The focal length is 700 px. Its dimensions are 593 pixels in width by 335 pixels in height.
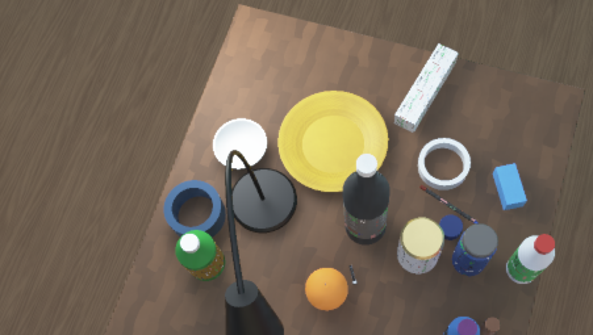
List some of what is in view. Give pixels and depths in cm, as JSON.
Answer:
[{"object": "bottle", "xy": [531, 258], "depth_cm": 110.4}, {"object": "jar", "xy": [475, 250], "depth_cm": 111.5}]

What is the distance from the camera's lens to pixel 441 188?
1.29 meters

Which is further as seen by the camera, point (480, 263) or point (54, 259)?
point (54, 259)

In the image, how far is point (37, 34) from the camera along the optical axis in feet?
8.23

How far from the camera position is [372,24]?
240.6 cm

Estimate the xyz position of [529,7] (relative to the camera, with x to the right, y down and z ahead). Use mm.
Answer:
(781, -536, 2378)

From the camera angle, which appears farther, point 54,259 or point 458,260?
point 54,259

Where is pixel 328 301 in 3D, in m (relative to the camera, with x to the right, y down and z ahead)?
(0.054, 0.229, 1.182)

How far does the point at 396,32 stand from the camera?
238.7cm

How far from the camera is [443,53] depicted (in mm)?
1365

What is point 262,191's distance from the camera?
131.3cm

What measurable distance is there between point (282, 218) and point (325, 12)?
1314 millimetres

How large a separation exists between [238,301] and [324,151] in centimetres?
57.2

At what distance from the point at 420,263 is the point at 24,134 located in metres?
1.65

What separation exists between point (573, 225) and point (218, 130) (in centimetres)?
125.0

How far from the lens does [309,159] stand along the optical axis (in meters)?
1.34

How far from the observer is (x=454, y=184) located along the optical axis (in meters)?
1.28
